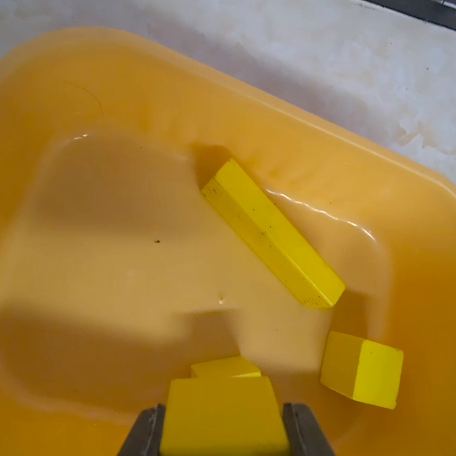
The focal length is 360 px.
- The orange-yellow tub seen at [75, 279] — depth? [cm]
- 17.7 centimeters
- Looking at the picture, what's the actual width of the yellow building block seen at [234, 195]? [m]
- 0.026 meters
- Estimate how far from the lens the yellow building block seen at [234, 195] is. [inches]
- 7.0 inches
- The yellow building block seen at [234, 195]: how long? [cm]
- 8.9 centimeters
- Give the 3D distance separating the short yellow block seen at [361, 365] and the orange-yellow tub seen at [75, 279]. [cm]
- 15.4 centimeters
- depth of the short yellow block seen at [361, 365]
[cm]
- 18.8 centimeters
